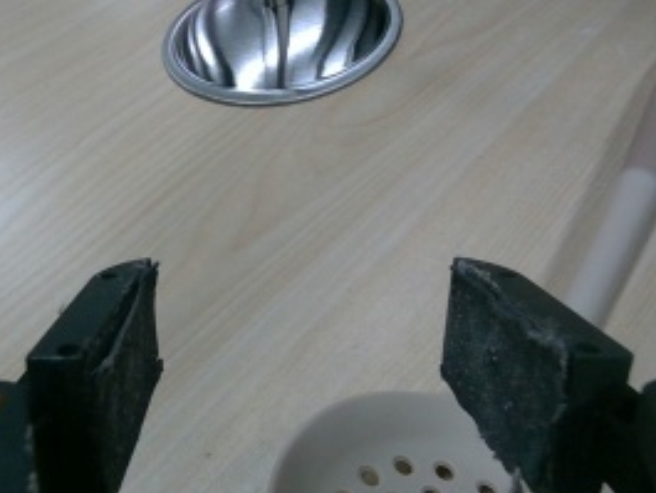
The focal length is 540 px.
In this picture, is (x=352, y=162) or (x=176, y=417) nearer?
(x=176, y=417)

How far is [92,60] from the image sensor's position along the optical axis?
34.6cm

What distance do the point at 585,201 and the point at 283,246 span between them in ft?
0.431

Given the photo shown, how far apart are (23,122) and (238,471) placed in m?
0.255

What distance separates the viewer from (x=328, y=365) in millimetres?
207

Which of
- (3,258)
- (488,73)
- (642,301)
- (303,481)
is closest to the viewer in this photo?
(303,481)

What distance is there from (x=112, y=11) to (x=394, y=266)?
298 millimetres

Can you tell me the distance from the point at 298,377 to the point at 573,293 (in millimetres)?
110

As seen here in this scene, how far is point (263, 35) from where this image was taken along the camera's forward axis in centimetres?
33.5

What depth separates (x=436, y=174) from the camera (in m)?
0.262

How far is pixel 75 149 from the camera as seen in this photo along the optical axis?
0.964ft

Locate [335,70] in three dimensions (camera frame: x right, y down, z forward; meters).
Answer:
(0.003, -0.101, 0.315)

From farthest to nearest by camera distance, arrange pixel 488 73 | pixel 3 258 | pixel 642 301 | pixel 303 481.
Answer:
pixel 488 73 → pixel 3 258 → pixel 642 301 → pixel 303 481

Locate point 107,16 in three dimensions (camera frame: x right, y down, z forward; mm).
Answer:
(-161, -168, 377)

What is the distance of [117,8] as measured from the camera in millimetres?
382

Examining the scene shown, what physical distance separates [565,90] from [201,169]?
18.9 centimetres

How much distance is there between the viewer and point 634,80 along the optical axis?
290mm

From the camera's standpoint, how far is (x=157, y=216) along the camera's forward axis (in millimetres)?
259

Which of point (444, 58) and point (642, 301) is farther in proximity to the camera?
point (444, 58)

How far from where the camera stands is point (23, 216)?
10.46 inches

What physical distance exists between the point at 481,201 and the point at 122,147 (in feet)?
0.628

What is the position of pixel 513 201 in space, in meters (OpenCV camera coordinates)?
(0.080, -0.019, 0.247)

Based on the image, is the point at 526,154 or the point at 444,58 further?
the point at 444,58
